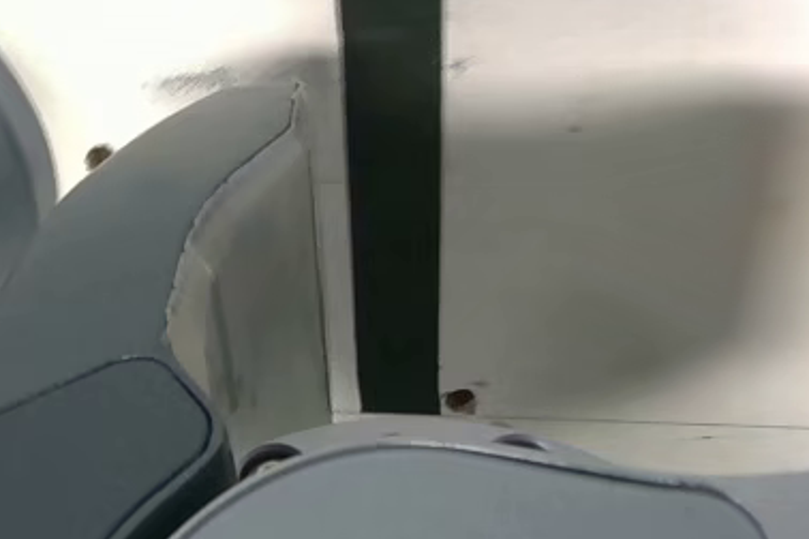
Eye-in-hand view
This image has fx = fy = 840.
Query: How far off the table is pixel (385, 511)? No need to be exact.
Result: 114 mm.
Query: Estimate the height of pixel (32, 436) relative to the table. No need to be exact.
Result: 106 mm.
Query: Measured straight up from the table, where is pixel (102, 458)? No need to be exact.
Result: 108 mm.
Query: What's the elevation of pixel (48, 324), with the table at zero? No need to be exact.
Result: 93 mm.
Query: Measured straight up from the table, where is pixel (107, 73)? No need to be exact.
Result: 0 mm.
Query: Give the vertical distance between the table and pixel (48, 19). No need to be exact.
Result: 0 mm.
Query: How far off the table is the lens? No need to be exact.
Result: 152 mm.
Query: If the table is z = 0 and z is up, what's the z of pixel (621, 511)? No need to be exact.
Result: 114 mm.
